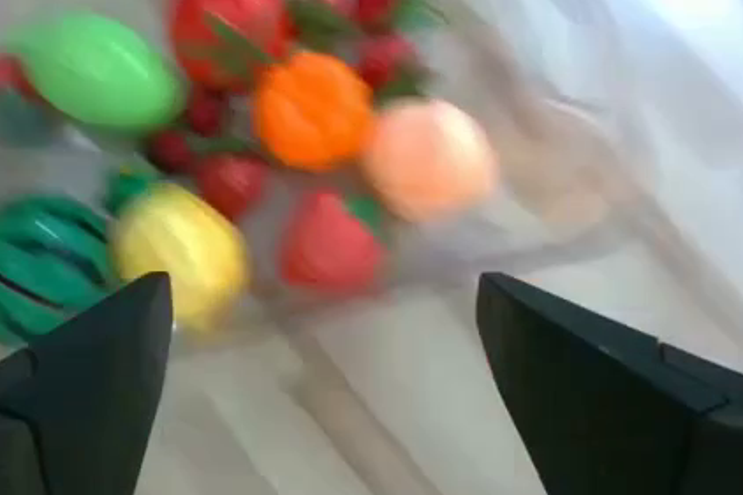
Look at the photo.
Should the green fruit at (99, 71) be slid right or left to be centred horizontally, assuming the camera doesn't move?
Answer: right
Toward the green fruit at (99, 71): must the tiny pumpkin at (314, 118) shift left or right in the frame?
Answer: left
In the image, going from the peach-coloured ball to the green fruit at (99, 71), is the direction up or down?
Answer: up
